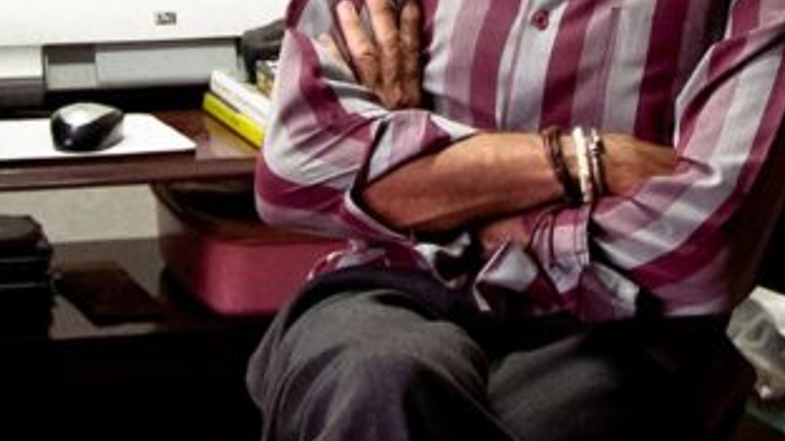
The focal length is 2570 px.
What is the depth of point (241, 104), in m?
2.820
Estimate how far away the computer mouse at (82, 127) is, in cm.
268.8
